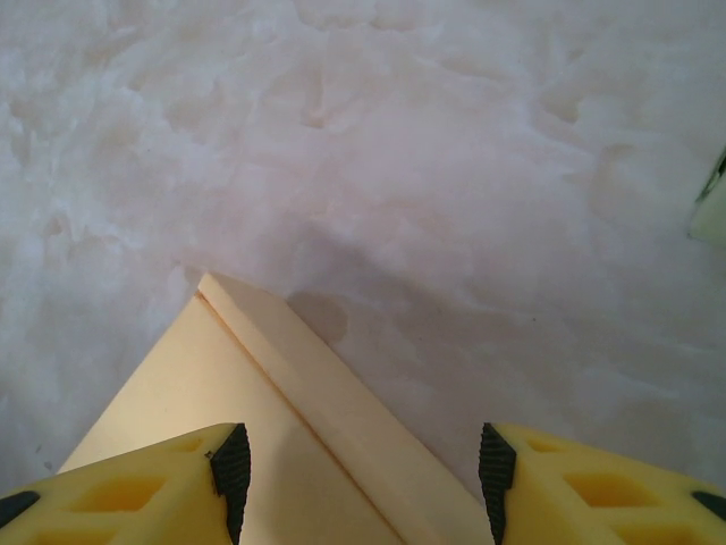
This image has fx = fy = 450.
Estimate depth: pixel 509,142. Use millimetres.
139 mm.
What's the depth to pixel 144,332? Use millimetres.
180 mm.
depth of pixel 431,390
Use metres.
0.132 m.
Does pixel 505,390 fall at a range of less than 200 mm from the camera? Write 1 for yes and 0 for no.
1
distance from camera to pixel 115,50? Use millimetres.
229 mm.
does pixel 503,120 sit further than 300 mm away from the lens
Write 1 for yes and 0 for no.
0
